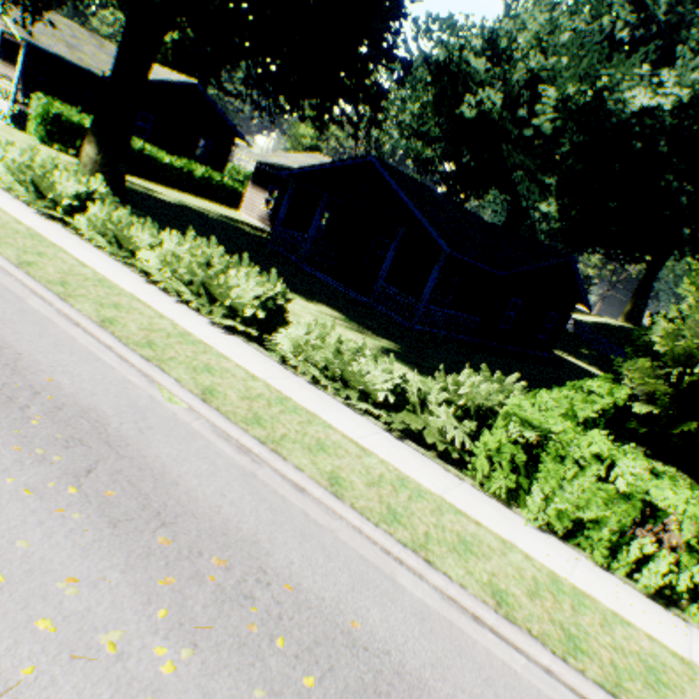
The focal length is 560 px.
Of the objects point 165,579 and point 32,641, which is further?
point 165,579

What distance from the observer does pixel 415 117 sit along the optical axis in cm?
4542

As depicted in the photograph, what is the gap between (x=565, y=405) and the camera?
10.9 m

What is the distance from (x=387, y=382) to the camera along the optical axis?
37.1ft

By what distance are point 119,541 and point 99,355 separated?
4.54 m

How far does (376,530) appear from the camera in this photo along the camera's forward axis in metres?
7.08

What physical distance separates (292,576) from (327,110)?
16452 mm

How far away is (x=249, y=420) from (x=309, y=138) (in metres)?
76.7

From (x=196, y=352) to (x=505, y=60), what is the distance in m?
34.3

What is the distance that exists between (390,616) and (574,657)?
223 cm

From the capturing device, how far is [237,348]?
468 inches

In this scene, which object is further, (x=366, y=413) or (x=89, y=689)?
(x=366, y=413)

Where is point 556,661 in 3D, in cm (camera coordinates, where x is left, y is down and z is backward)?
(-229, 343, -584)

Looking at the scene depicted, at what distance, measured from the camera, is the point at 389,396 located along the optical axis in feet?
36.2

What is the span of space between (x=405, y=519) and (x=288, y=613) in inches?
106

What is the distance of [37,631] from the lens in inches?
167

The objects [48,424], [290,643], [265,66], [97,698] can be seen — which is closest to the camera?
[97,698]

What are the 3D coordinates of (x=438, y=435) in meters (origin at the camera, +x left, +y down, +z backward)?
(-1.73, 1.65, -10.53)

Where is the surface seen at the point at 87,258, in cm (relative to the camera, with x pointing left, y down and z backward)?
(601, -207, -1391)

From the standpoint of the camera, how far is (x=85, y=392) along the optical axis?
7.96 m

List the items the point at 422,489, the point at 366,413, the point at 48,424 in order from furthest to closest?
the point at 366,413 → the point at 422,489 → the point at 48,424

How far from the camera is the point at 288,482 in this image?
766 centimetres

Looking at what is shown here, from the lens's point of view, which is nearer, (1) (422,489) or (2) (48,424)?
(2) (48,424)
